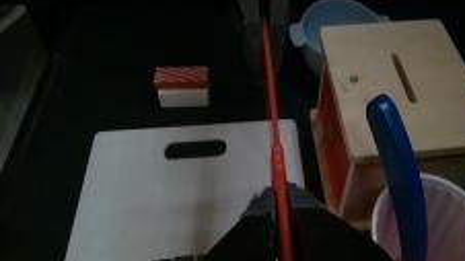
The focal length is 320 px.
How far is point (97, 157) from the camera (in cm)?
41.4
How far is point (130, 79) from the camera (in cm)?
48.6
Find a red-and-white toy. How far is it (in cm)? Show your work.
Position in the image: (184, 89)
Opposite edges: (155, 87), (208, 87)
Size in the image = 208 - 155 = 53 px
True size ~ 7.4 cm
Depth = focal length * true size / size in the image = 320 * 7.4 / 53 = 44.7 cm
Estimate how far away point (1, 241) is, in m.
0.354
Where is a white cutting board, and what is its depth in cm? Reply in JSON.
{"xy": [147, 212], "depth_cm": 37.6}
